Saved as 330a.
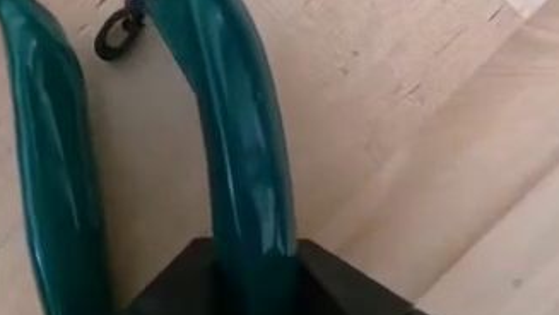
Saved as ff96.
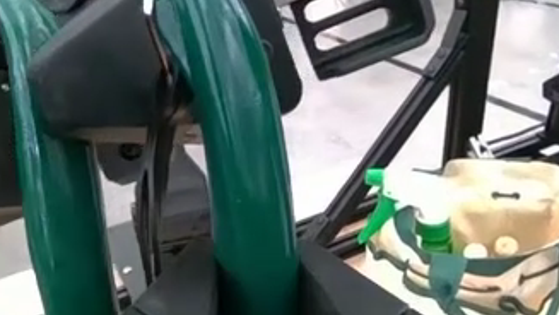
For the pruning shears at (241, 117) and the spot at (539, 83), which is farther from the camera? The spot at (539, 83).
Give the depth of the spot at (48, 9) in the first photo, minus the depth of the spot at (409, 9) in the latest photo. -59 millimeters.
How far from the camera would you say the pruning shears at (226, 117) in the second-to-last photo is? 85 millimeters.
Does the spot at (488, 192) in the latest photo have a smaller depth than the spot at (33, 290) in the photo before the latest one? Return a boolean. False
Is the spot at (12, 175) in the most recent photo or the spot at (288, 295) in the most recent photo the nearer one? The spot at (288, 295) in the most recent photo.
